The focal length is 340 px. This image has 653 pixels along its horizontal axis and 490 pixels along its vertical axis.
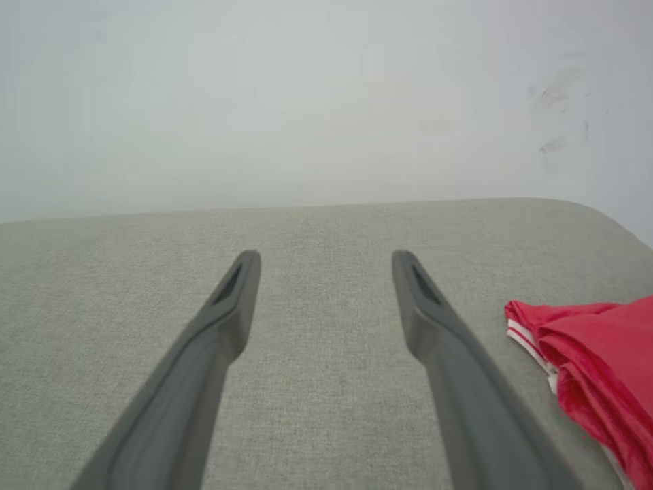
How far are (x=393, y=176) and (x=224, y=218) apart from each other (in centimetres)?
32.3

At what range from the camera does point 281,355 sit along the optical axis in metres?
0.259

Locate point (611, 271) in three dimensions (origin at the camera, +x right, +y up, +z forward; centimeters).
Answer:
(28.1, -2.6, 32.1)

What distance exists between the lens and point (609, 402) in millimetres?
182

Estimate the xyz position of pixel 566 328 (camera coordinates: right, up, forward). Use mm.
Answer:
(161, -56, 221)

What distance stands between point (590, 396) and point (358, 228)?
27.5 centimetres

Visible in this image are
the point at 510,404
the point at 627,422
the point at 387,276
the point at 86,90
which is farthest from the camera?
the point at 86,90

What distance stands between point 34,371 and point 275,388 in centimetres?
20.5

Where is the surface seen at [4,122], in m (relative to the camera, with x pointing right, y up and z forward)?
(-0.635, 0.242, 0.616)

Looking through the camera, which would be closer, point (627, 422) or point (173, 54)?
point (627, 422)

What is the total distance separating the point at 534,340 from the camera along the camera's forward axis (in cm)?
24.4

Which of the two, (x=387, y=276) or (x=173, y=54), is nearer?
(x=387, y=276)

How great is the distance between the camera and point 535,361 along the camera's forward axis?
0.243 metres

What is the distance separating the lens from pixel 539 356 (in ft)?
0.794

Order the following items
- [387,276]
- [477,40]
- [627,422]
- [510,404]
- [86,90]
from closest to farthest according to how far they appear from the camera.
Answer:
[510,404] → [627,422] → [387,276] → [477,40] → [86,90]

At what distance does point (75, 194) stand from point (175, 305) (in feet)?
1.857

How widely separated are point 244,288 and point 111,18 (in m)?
0.650

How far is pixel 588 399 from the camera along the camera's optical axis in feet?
0.612

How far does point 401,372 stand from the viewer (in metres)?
0.242

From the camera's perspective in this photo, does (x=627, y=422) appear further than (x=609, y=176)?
No

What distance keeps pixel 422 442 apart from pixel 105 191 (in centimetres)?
74.2

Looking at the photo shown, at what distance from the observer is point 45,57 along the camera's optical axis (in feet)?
1.792

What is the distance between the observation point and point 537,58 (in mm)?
505
